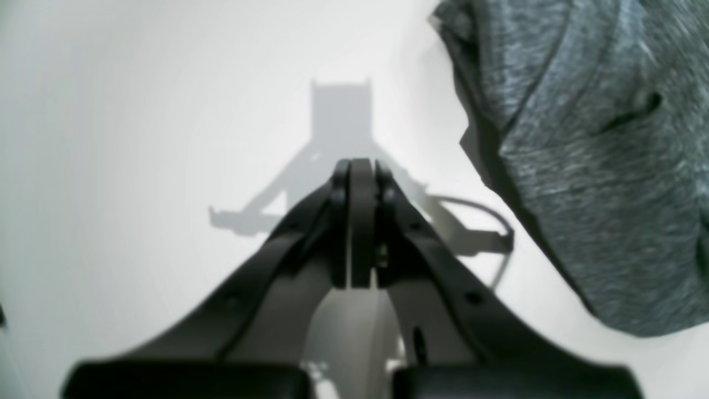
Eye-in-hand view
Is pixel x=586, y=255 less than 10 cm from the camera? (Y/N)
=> N
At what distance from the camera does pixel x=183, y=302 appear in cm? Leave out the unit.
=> 22.9
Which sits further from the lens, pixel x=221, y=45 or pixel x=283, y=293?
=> pixel x=221, y=45
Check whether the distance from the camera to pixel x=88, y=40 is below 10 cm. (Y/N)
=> N
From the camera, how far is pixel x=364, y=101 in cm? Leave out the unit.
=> 17.6
